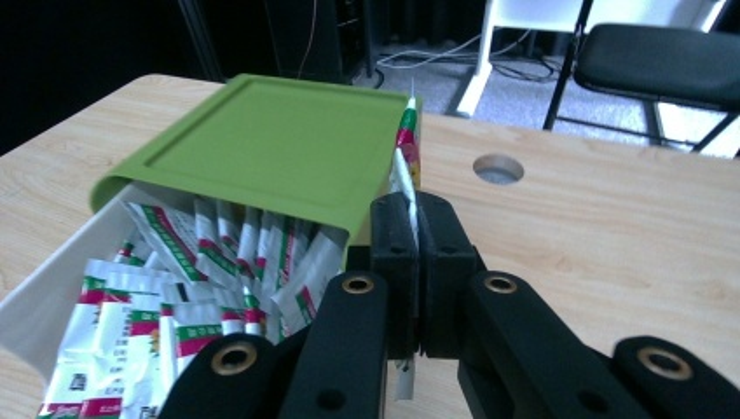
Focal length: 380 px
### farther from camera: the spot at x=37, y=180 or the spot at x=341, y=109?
spot at x=37, y=180

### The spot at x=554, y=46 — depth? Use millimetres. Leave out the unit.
1802

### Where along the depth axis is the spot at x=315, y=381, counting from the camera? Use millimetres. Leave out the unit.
50

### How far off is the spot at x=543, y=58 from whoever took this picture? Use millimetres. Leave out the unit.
1862

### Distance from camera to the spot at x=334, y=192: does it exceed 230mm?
no

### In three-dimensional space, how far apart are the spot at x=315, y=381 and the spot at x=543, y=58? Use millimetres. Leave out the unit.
2149

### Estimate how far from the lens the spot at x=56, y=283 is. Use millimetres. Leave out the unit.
179

